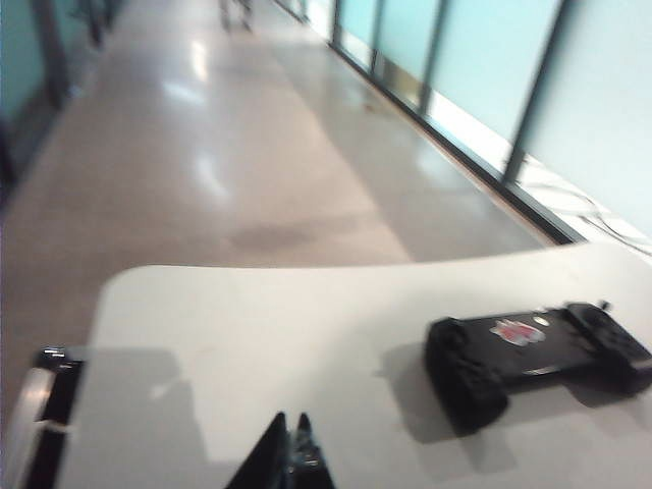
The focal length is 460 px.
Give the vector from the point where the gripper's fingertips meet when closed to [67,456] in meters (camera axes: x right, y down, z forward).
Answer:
(-0.190, 0.120, 0.251)

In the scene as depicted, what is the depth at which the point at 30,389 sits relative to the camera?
0.62m

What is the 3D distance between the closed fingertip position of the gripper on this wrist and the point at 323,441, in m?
0.31

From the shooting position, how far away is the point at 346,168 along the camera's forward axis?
8.267 feet

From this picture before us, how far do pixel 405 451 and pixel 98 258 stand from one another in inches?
62.75

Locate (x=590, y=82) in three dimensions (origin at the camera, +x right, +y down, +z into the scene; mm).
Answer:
(1032, -661, 1876)

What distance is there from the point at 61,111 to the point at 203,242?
1664 mm

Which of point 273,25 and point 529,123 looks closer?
point 529,123

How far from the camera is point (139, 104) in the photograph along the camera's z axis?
3038 mm

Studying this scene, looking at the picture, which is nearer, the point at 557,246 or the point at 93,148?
the point at 557,246

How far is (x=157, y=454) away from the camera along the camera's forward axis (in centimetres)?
35.5

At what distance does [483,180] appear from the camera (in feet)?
8.38

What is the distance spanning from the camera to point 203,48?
446.0 centimetres

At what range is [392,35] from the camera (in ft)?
11.77

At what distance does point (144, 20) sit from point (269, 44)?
1.51m

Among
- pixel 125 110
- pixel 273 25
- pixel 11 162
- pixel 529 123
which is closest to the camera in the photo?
pixel 11 162

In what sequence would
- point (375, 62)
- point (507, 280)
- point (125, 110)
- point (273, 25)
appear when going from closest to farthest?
point (507, 280) < point (125, 110) < point (375, 62) < point (273, 25)

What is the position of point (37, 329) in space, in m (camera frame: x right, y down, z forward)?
(-0.879, 0.248, 1.373)

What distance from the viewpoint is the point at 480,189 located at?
2.46 m

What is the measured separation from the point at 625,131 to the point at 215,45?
3.96 m

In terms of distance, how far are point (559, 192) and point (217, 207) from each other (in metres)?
1.70

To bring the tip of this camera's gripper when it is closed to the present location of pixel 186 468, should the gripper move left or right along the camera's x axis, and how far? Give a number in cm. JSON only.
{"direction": "left", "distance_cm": 10.2}

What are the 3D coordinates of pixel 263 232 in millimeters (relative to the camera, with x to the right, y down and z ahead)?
(-296, -54, 1915)

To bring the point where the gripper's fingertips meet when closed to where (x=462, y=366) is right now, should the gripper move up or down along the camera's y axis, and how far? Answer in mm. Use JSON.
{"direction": "down", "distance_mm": 69}

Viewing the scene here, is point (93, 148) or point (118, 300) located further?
point (93, 148)

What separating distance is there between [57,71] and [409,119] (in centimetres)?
222.8

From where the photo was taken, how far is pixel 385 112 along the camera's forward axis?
3.38m
